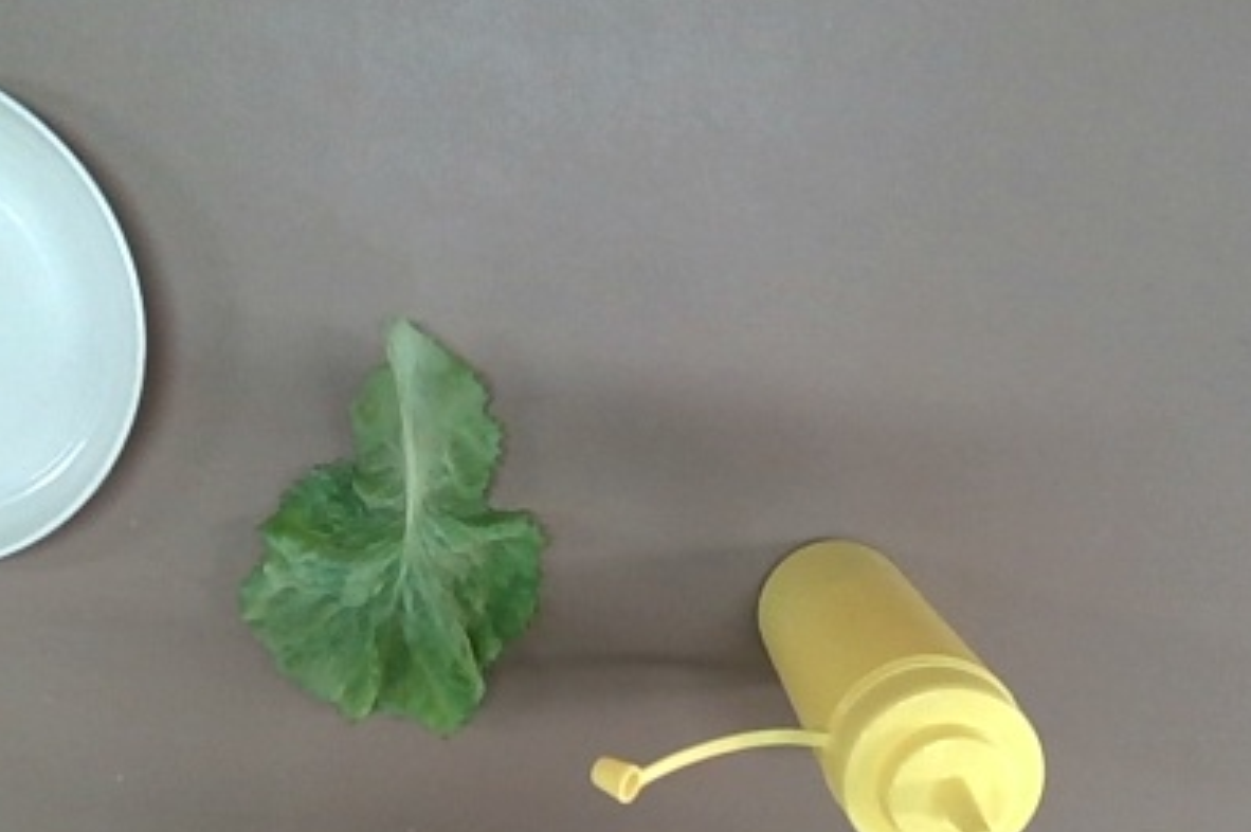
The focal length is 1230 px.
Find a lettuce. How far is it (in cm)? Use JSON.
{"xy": [398, 557], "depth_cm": 50.2}
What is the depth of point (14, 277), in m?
0.48
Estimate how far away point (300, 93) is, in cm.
46.9
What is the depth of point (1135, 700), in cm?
54.0
